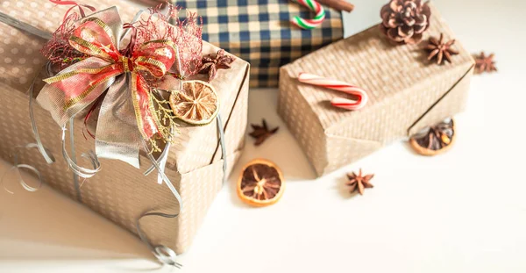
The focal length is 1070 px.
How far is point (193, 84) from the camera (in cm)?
97.1
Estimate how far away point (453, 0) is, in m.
1.216
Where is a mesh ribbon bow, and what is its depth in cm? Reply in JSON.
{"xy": [114, 83], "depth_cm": 94.5}
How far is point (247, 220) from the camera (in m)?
1.099
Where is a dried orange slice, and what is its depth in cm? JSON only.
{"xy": [260, 183], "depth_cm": 110.6}
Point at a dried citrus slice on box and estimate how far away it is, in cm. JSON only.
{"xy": [195, 103], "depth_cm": 96.2}
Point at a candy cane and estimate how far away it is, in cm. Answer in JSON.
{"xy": [337, 88], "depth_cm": 108.6}
